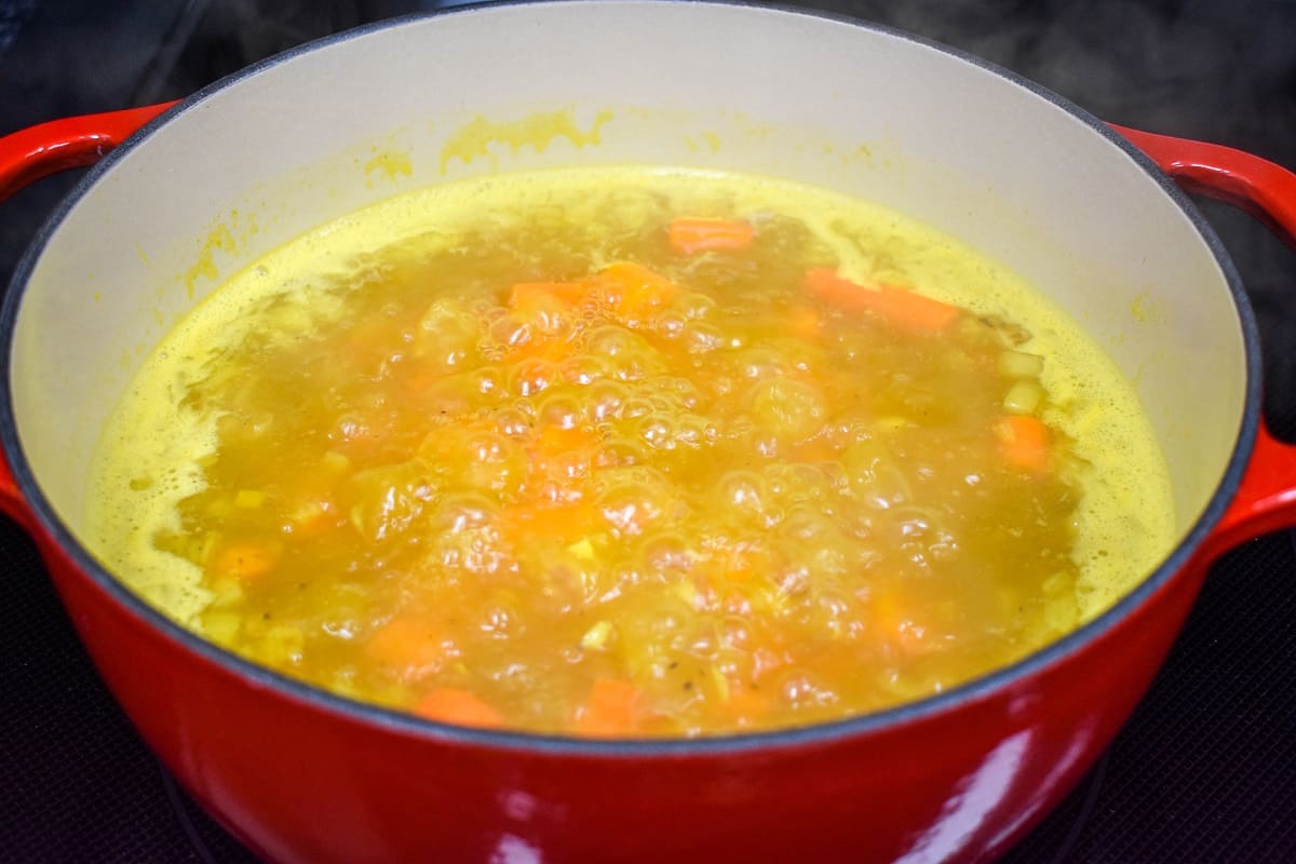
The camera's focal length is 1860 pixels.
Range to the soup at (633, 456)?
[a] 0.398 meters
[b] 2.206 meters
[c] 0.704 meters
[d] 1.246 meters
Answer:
a
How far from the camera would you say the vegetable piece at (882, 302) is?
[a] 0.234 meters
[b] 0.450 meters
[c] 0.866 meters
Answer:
b
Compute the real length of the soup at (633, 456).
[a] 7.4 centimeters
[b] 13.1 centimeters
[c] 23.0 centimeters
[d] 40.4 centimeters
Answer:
c
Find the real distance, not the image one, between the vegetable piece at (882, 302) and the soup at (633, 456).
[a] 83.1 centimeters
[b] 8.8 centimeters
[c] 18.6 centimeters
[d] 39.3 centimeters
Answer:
b
